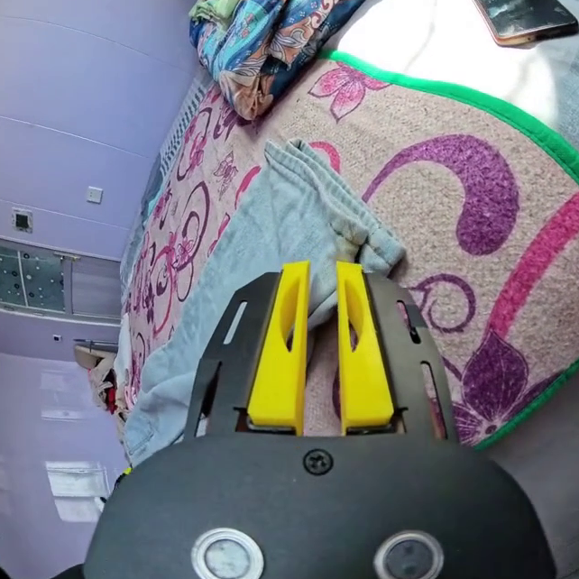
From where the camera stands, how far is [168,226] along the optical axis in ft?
2.463

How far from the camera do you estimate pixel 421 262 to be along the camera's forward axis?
16.2 cm

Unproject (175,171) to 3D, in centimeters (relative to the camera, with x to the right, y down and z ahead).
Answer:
(-43.3, -41.9, 83.2)

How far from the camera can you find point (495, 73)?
10.9 cm

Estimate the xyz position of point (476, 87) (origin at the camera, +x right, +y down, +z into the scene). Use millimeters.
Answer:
(143, -159, 122)

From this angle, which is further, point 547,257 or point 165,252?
point 165,252

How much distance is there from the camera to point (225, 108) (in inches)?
21.16

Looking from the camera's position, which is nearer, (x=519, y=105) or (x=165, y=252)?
(x=519, y=105)

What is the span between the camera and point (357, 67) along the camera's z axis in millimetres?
235

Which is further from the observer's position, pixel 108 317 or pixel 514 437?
pixel 108 317

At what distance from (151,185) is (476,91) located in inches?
59.02

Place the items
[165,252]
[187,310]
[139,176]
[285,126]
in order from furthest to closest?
1. [139,176]
2. [165,252]
3. [187,310]
4. [285,126]

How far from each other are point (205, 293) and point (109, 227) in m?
1.683

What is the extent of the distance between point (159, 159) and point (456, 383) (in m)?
1.603

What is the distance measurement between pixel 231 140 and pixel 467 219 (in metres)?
0.494

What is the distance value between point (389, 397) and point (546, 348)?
0.510ft

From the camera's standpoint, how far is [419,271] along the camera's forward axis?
16.3cm

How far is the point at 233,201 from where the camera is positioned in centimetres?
42.3

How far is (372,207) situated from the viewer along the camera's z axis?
197 millimetres

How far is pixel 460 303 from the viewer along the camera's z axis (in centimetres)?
14.4

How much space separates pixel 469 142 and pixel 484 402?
0.627 ft

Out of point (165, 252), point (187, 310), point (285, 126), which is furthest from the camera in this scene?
point (165, 252)

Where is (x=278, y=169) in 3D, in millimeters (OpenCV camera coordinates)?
(-16, -140, 278)
